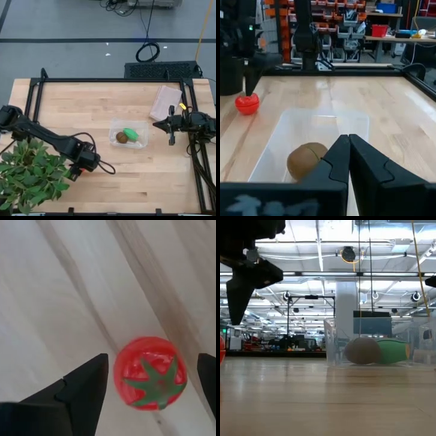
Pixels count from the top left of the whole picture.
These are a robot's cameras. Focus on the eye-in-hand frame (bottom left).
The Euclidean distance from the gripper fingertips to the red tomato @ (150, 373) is 2.0 cm.
